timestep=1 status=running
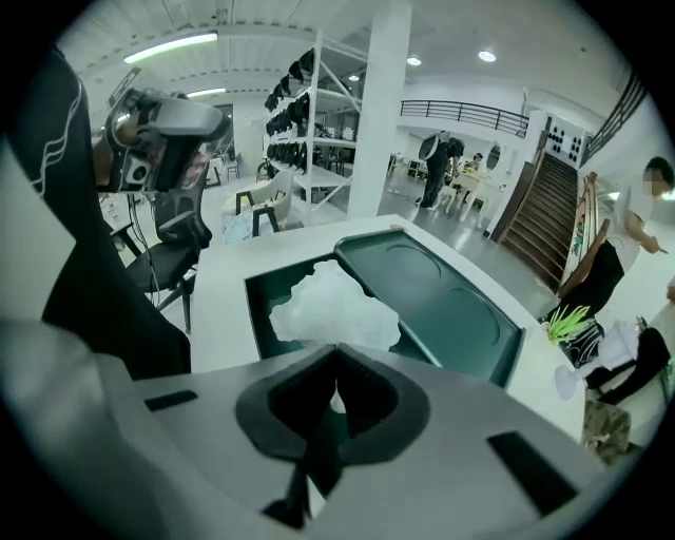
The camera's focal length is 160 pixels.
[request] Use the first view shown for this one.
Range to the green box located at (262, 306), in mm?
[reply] about 206 millimeters
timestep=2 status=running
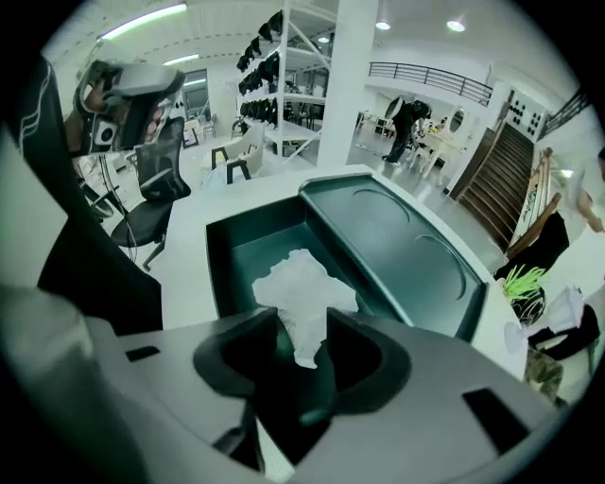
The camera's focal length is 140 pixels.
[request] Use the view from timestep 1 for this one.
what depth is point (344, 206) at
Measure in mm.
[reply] about 2138 millimeters
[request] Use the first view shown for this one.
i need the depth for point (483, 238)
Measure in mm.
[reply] about 1813 millimeters
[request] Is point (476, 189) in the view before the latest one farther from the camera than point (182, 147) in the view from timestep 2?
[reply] no
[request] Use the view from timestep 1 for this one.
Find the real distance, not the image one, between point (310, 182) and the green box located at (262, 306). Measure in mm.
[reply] about 1344 millimeters
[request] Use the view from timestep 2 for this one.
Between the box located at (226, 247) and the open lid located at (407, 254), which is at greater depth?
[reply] the box
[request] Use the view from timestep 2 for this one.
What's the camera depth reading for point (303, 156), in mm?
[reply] about 1981 millimeters
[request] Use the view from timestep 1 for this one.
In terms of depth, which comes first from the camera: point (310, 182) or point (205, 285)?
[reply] point (205, 285)
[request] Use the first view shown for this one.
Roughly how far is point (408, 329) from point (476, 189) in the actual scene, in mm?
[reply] about 2892 millimeters
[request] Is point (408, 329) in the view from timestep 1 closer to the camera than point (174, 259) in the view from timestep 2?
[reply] yes
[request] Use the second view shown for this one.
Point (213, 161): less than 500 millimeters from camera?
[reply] no
